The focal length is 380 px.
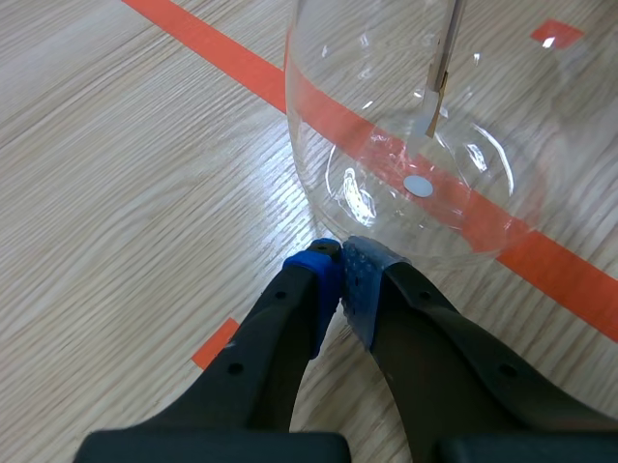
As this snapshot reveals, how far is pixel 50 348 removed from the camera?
0.14 m

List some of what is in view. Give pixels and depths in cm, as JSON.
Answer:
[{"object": "thin strip", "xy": [439, 87], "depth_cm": 11.7}]

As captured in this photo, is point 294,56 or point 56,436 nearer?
point 56,436

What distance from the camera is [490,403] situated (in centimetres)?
6.1

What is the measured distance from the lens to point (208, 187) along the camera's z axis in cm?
17.0

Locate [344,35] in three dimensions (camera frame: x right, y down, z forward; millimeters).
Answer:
(19, -107, 208)

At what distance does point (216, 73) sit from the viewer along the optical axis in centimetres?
20.6

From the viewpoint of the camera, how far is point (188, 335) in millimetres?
139

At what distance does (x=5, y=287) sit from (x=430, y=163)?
0.19m

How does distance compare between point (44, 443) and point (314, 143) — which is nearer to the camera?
point (44, 443)

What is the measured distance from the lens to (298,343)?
0.09m

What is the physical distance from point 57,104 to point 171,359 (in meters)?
0.17

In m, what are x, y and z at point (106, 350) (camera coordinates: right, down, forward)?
(-0.076, 0.045, 0.141)

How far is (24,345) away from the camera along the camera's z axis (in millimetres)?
146

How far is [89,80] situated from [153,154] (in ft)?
0.26

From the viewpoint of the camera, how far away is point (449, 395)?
0.242 ft

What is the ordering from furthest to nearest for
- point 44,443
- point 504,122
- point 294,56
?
1. point 294,56
2. point 504,122
3. point 44,443

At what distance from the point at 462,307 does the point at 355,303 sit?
0.04 meters
